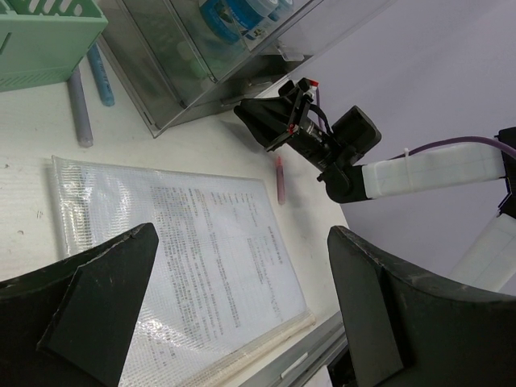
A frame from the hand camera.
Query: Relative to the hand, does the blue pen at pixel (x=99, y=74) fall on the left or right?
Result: left
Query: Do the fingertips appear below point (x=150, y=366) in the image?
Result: no
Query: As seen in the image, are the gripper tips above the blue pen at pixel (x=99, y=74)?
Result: no
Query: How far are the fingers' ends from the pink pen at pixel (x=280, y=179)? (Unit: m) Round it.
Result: roughly 0.43 m
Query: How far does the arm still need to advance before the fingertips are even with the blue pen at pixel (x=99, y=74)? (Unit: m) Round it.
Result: roughly 0.24 m
